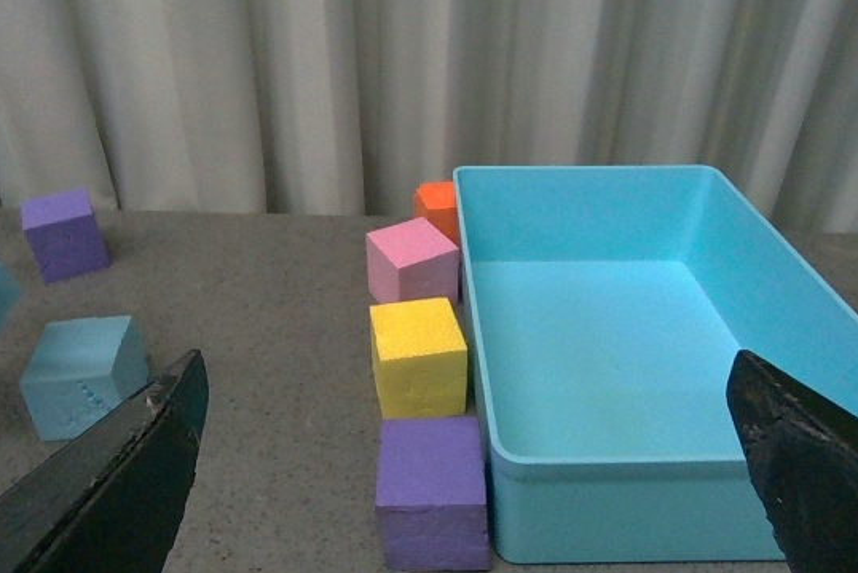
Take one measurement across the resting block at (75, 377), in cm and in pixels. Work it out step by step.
Actual span ≈ 8.6 cm
Opposite edges: (22, 390), (148, 361)
Apparent span = √((148 − 22)² + (390 − 361)²) = 129 px
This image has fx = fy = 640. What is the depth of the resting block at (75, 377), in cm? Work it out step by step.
Depth = focal length × actual span / apparent span = 640 × 8.6 / 129 = 42.7 cm
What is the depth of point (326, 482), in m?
0.407
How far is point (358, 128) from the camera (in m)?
0.685
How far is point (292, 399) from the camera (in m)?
0.468
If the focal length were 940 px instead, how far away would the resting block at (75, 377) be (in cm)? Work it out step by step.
Depth = focal length × actual span / apparent span = 940 × 8.6 / 129 = 62.7 cm
